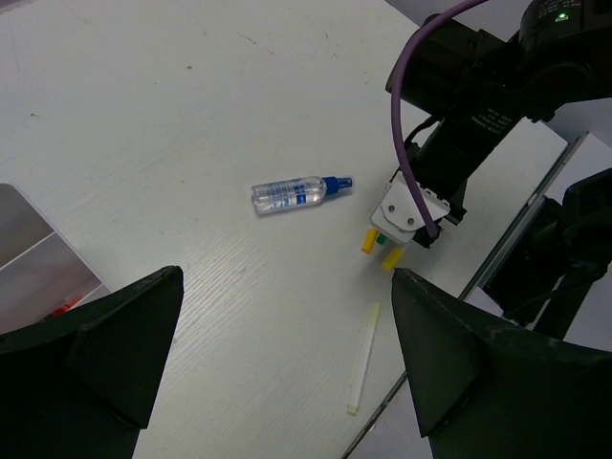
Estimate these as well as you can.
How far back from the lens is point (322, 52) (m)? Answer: about 0.595 meters
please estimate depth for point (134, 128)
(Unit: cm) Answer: about 47.5 centimeters
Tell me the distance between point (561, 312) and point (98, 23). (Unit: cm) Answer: about 75.3 centimeters
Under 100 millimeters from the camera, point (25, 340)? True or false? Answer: true
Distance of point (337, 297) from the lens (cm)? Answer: about 43.8 centimeters
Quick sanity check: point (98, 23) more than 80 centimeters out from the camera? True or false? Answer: false
